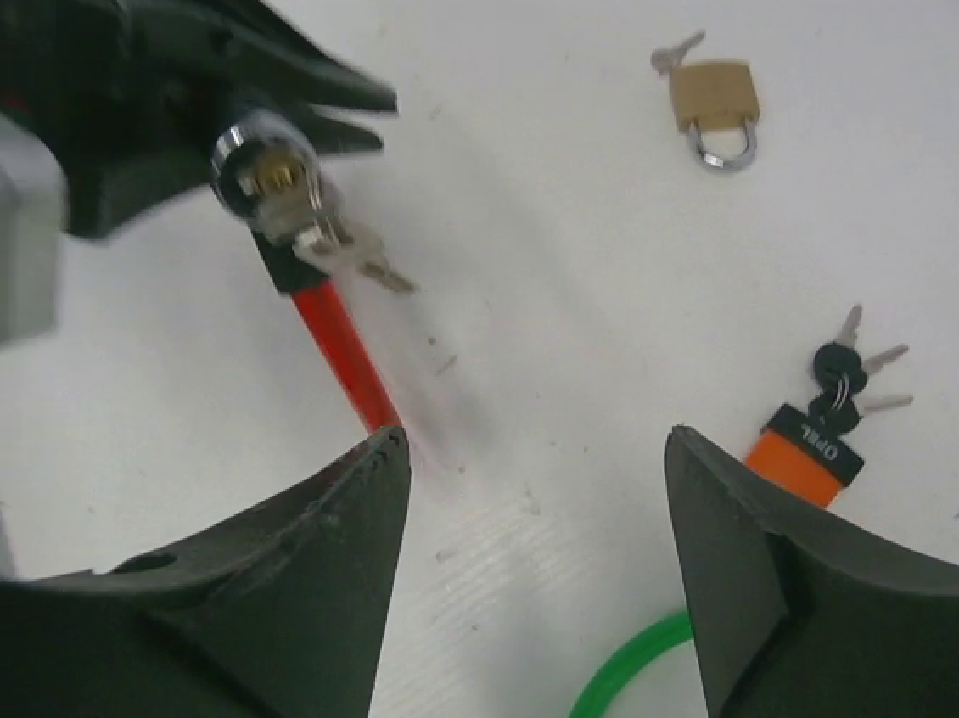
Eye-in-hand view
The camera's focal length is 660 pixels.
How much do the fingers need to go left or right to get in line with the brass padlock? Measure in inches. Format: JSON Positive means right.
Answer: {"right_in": 4.0}
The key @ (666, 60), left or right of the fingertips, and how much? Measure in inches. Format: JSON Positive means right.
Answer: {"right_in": 3.1}
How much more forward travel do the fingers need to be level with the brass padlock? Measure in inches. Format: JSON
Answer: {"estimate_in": 11.4}
